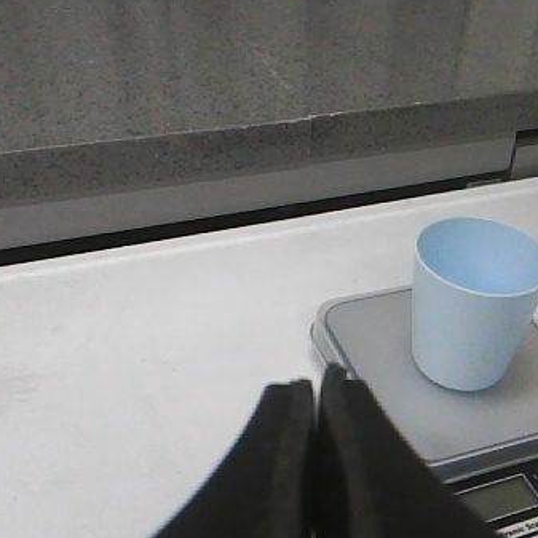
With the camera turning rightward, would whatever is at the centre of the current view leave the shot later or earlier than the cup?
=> earlier
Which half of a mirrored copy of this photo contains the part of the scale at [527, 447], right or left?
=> left
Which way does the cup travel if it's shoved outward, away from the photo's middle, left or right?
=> right
